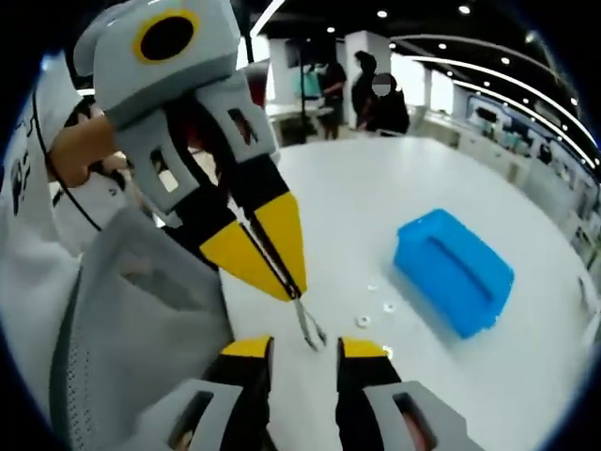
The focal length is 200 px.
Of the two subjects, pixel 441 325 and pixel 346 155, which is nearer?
pixel 441 325

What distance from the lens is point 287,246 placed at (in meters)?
0.09

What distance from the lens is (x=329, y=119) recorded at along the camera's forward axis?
6.509 ft

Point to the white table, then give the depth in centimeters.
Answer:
(377, 207), 36.5 centimeters

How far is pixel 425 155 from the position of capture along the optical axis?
0.63 meters

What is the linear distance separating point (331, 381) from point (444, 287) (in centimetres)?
16.2

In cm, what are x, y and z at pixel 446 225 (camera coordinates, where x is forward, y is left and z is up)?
(25.8, -22.8, 2.1)

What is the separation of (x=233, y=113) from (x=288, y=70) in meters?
4.49

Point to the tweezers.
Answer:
(302, 322)

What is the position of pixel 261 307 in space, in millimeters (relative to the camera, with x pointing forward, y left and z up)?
(224, 50, -82)

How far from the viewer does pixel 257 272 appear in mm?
86

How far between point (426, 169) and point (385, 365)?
25.09 inches

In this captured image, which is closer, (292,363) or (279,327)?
(292,363)

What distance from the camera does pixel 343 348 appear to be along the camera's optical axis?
90 millimetres

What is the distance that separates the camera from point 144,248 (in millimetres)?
169

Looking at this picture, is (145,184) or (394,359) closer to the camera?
(145,184)

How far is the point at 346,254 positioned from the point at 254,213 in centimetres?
21.6

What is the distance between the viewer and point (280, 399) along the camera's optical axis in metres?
0.14

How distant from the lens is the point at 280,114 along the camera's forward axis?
1701mm
